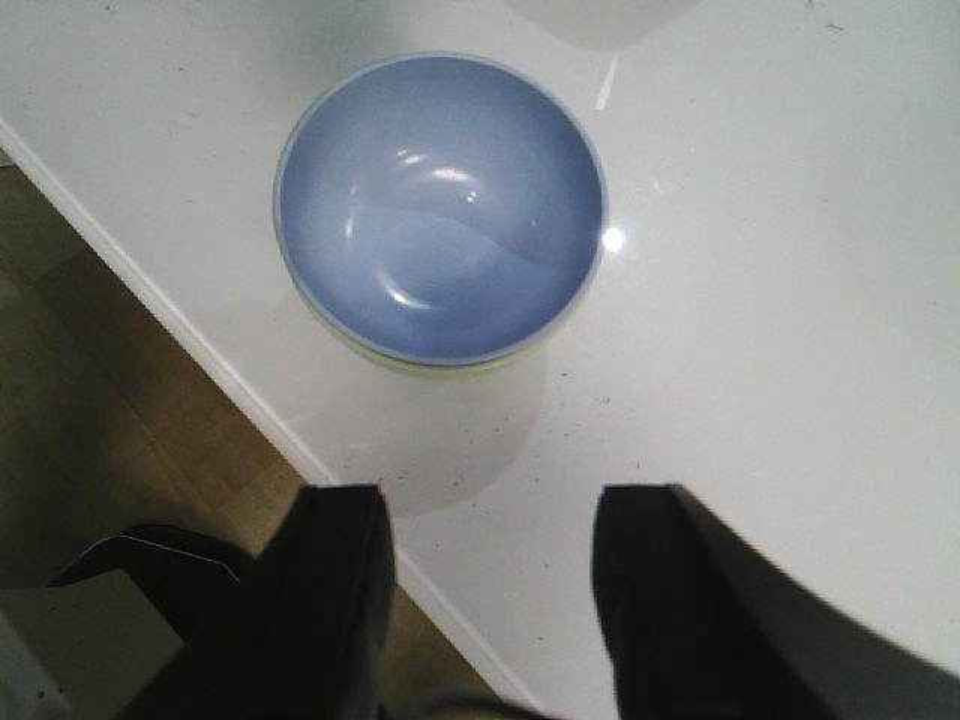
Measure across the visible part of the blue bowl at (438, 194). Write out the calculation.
Physical size ≈ 13.4 cm
Edge pixels: (275, 210), (603, 210)
Size in pixels = 603 - 275 = 328 px
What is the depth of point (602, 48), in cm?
43.1
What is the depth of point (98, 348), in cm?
124.0
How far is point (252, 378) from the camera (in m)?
0.34
